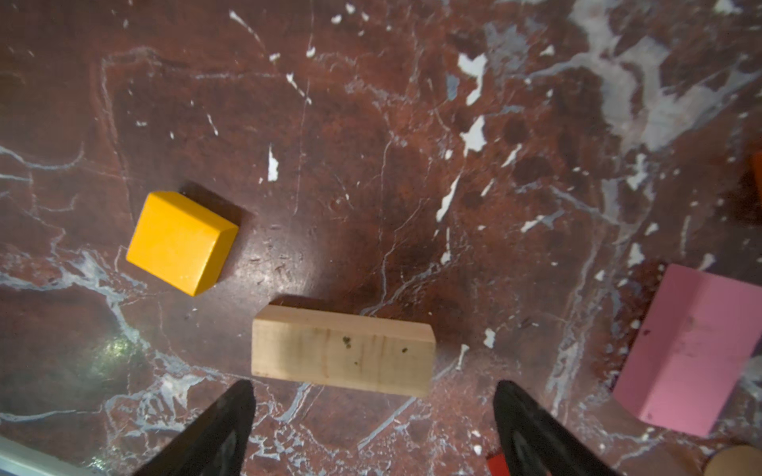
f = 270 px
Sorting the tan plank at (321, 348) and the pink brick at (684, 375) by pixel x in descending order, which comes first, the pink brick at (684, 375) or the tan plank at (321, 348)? the pink brick
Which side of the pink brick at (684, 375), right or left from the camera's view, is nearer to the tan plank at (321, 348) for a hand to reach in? left
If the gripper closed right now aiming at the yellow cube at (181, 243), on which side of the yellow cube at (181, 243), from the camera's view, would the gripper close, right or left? right
